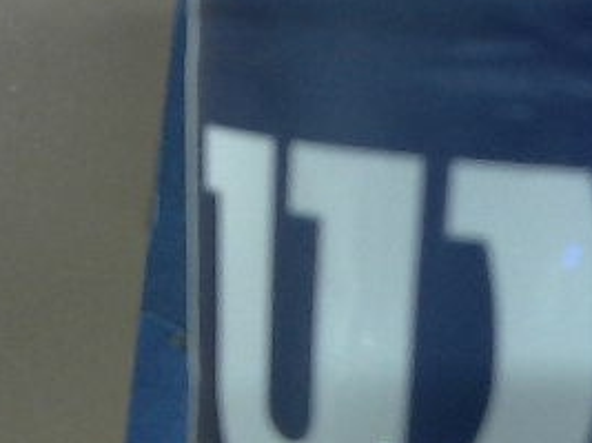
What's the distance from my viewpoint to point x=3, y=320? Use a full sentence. Point x=3, y=320 is at a depth of 17.2 centimeters.
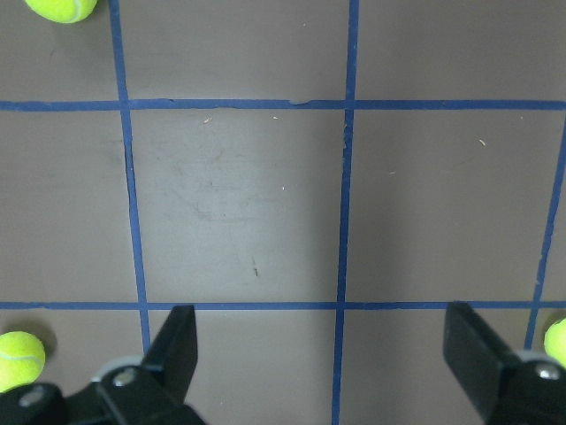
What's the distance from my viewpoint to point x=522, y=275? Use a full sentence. Point x=522, y=275 is at a depth of 49.8 centimeters.
